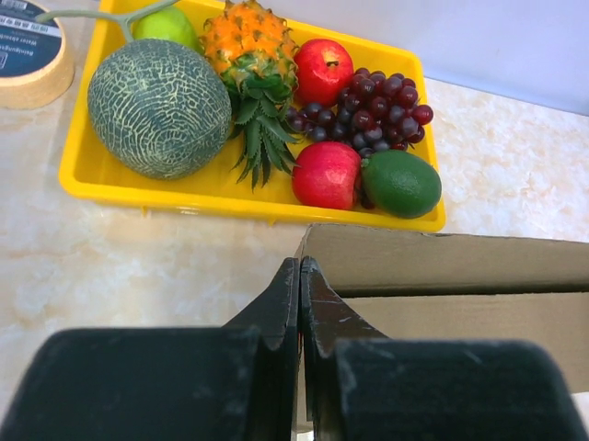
Q: Which is farther out, the box at (x=418, y=285) or the green fruit at (x=401, y=184)?
A: Farther: the green fruit
Q: Which is farther out, the round red fruit at (x=324, y=62) or the yellow plastic tray?
A: Farther: the round red fruit
Q: What's the grasp width for the green fruit at (x=401, y=184)? (in centimeters)
A: 7.5 cm wide.
